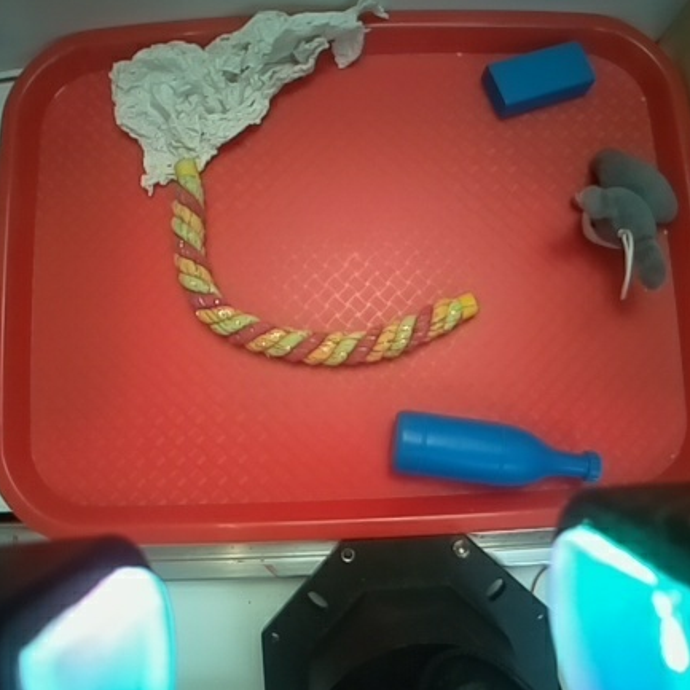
<question>If the robot collected items in top-down order as shown in the photo, which of the small blue block @ (536, 77) or the gray animal would be collected earlier?</question>
<answer>The small blue block.</answer>
<question>To slide the gray animal away from the centre of the photo, which side of it should you push on, left or right?</question>
<answer>Left.</answer>
<question>Which side of the gray animal, right or left in the camera view, faces away from the blue bottle @ (488, 453)?</question>
<answer>Right.</answer>
<question>Rotate this image 180 degrees: would the gray animal then appear lower than the small blue block @ (536, 77)?</question>
<answer>No.</answer>
